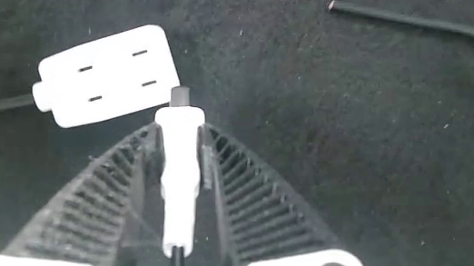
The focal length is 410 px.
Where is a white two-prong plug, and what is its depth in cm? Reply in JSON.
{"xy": [179, 189], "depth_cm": 11.9}
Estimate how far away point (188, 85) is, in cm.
17.6
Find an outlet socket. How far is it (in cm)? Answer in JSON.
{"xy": [103, 88], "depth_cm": 16.1}
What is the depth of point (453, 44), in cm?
17.9
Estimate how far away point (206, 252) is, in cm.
17.0
